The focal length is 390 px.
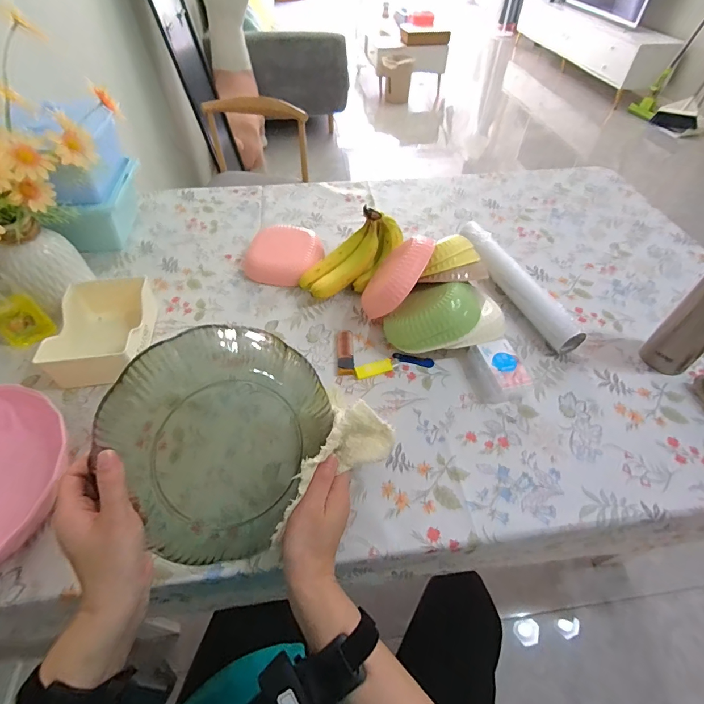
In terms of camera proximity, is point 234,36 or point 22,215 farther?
point 234,36

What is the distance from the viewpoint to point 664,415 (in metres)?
0.54

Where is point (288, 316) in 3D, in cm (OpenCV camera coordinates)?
(-10.7, -6.1, 65.7)

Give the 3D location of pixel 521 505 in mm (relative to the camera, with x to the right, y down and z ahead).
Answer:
(200, 179, 471)

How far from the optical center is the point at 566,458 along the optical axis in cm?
50.8

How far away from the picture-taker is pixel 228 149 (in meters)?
2.03

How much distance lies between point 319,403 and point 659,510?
41.5cm

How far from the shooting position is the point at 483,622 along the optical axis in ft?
2.04

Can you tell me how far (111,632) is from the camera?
0.32 meters

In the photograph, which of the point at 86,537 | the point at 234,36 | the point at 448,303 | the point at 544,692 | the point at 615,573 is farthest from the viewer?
the point at 234,36

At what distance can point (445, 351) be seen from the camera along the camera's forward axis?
60.7 cm

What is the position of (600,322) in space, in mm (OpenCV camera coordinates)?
(419, -52, 655)

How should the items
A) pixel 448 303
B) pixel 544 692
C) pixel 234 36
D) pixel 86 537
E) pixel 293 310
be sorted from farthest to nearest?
pixel 234 36
pixel 544 692
pixel 293 310
pixel 448 303
pixel 86 537

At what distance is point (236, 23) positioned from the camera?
2.14 metres

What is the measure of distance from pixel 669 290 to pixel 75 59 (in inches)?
55.66

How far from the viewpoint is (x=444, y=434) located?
0.52m

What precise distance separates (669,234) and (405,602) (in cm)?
89.6

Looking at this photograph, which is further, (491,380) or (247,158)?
(247,158)

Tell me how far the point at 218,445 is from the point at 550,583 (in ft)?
3.38

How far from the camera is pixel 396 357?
59.9 cm

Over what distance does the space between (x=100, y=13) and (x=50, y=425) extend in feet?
3.88

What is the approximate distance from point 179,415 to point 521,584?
38.99 inches

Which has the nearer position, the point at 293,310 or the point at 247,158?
the point at 293,310
